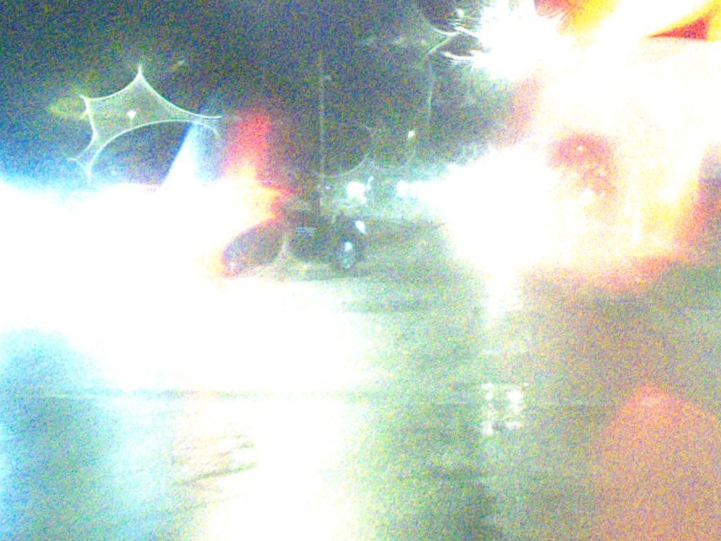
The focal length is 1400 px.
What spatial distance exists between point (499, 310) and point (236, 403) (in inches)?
2656

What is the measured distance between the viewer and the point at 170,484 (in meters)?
7.38

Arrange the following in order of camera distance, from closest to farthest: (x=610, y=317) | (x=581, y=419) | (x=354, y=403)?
(x=581, y=419) → (x=354, y=403) → (x=610, y=317)

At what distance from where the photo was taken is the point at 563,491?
284 inches

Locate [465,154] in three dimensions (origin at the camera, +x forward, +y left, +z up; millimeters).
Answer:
(76866, -5721, 6041)

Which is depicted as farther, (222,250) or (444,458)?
(222,250)

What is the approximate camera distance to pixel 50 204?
1029 inches

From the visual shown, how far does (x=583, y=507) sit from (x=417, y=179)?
70.3 metres

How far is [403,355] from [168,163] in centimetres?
1442

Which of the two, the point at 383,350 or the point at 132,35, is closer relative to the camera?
the point at 383,350

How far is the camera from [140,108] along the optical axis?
86.1ft

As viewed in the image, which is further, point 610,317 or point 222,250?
point 222,250

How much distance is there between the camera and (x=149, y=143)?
2627cm

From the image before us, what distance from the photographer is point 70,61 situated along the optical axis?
85.2 ft

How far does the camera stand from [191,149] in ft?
86.5

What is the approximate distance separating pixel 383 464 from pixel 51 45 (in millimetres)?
19428

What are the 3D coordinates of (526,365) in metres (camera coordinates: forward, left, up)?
(12.24, -1.44, -0.80)

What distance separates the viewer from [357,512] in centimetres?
708

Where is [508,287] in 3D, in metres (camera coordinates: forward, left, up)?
(77.00, -8.11, -0.91)

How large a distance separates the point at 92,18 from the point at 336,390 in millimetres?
16667

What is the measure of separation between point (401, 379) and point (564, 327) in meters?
4.85

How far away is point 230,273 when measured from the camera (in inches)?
915

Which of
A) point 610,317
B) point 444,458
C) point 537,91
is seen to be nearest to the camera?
point 444,458
